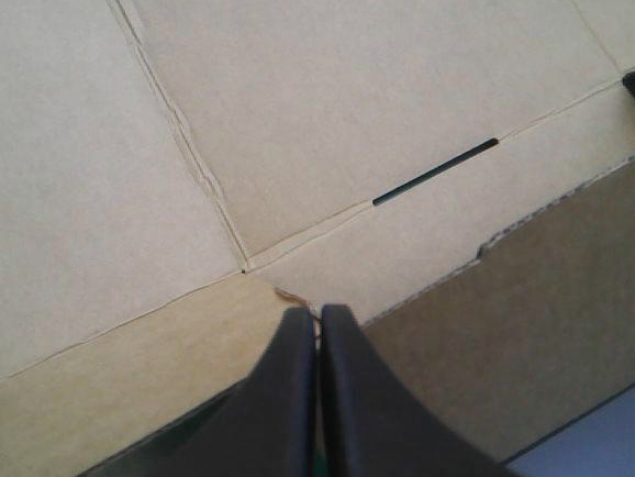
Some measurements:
Order the point at (368, 39) and the point at (320, 354) by distance to the camera: which is closest?
the point at (320, 354)
How much distance separates the camera from the point at (608, 47), in centimeters?
25.4 centimeters
I'm trying to tell which is farther from the camera, the point at (207, 281) or the point at (37, 25).
the point at (37, 25)
Would you say the point at (31, 36) is behind the point at (264, 437), depth-wise, from the camera's view?
yes
